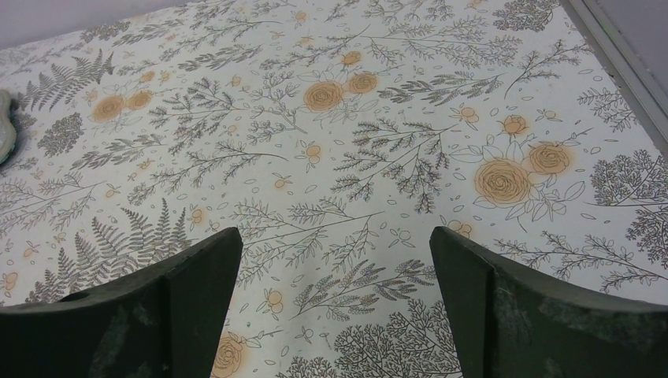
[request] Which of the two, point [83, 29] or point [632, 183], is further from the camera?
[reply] point [83, 29]
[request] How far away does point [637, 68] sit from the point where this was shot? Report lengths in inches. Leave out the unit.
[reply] 12.6
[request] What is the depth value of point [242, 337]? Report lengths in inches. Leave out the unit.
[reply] 9.5
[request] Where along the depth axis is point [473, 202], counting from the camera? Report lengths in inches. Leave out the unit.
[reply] 10.0
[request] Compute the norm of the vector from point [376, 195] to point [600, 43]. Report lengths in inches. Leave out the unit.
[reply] 10.0
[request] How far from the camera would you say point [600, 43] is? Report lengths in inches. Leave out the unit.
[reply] 12.2
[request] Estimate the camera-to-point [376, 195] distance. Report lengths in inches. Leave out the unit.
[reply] 10.7
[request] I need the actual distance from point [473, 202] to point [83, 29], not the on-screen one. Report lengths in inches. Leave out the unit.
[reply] 23.3
